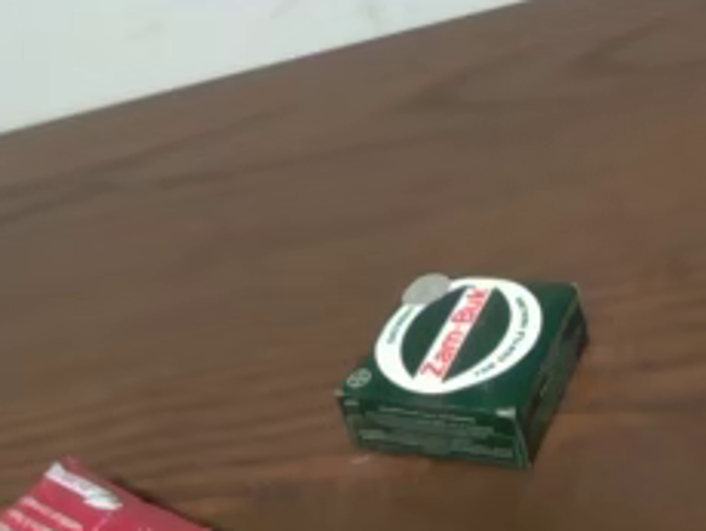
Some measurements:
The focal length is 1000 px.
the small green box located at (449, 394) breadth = 0.06 metres
